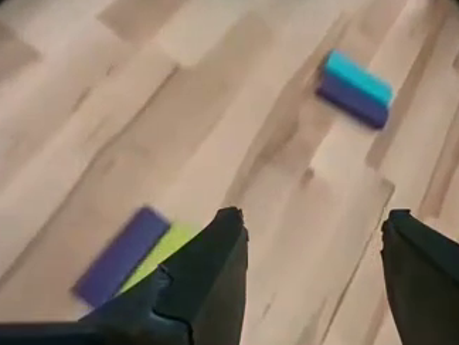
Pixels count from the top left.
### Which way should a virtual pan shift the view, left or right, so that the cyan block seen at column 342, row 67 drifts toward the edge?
left

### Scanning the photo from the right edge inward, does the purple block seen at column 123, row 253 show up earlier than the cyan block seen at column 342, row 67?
no

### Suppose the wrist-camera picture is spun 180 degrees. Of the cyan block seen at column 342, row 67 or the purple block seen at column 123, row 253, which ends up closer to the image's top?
the purple block

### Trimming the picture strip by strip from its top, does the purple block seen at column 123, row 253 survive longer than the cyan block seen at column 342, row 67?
yes

